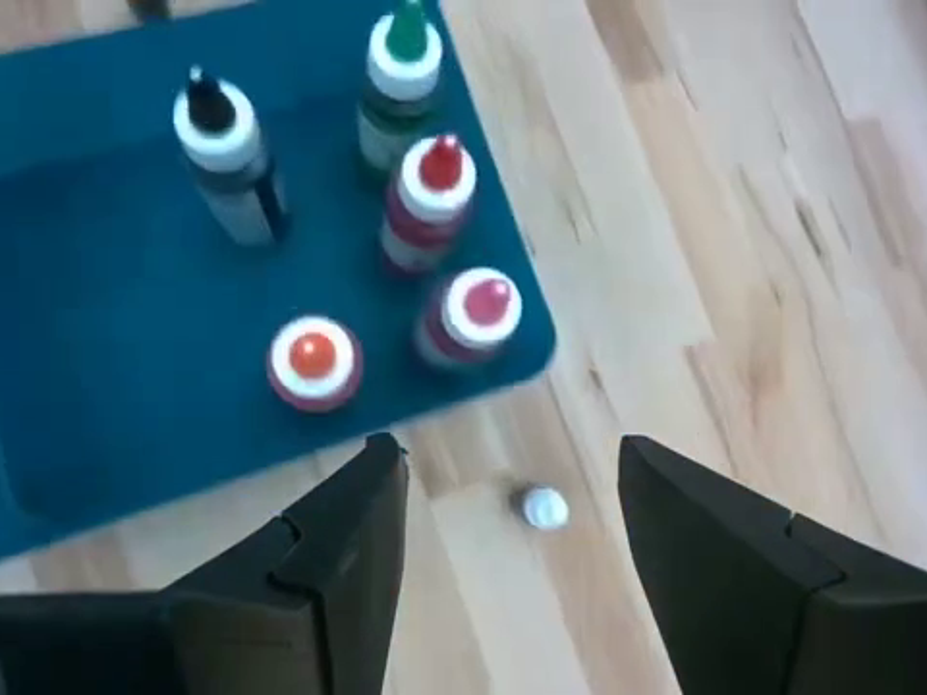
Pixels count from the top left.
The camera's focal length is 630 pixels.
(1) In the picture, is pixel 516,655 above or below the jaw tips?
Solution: Below.
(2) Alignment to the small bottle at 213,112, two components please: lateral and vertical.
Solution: Left by 9.1 centimetres, then up by 5.7 centimetres.
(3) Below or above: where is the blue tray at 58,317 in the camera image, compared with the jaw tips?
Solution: Above.
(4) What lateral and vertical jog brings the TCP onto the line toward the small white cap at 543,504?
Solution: Right by 2.9 centimetres, then down by 10.5 centimetres.
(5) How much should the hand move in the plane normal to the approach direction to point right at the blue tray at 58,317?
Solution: Left by 19.4 centimetres, then down by 3.0 centimetres.
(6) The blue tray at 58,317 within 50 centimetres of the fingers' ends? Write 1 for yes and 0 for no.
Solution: 1
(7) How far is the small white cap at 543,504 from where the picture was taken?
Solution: 27.8 centimetres.
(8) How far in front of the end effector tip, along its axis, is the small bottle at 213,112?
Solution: 12.7 centimetres.
